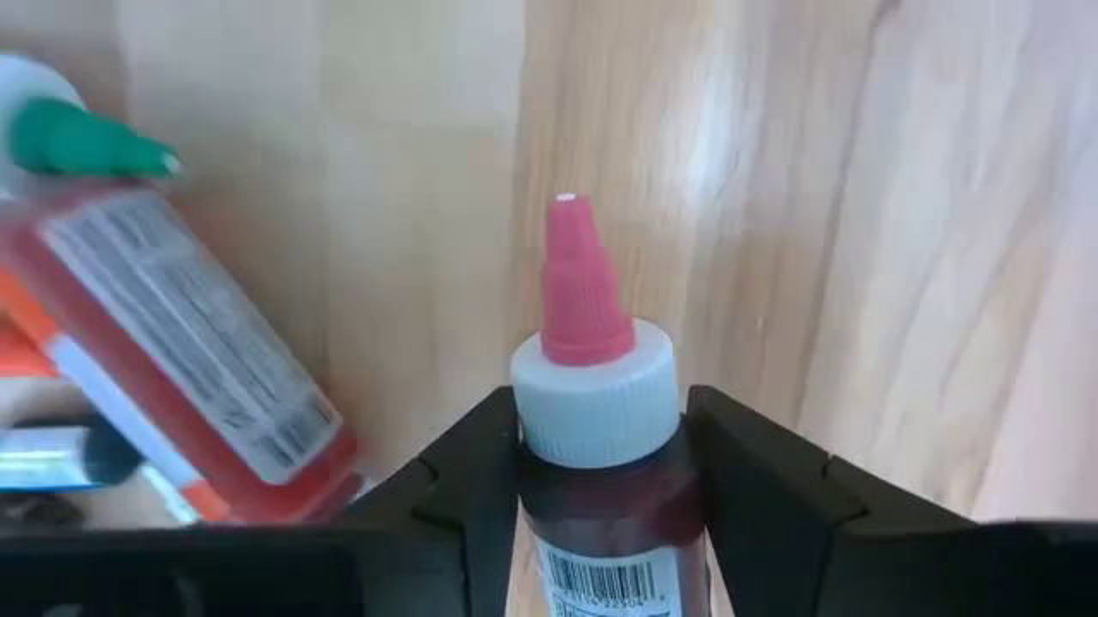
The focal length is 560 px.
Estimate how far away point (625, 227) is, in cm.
13.2
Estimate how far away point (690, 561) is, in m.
0.090
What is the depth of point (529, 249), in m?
0.133
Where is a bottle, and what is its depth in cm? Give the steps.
Position in the image: (608, 473)
Opposite edges: (520, 420), (678, 398)
Size in pixels = √((678 − 520)² + (420 − 398)²) = 160 px
Real size ≈ 2.5 cm
Depth = focal length × real size / size in pixels = 560 × 2.5 / 160 = 8.8 cm
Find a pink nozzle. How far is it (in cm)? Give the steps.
Position in the image: (589, 324)
Opposite edges: (587, 199), (587, 364)
Size in pixels = 364 − 199 = 165 px
Real size ≈ 2.5 cm
Depth = focal length × real size / size in pixels = 560 × 2.5 / 165 = 8.5 cm
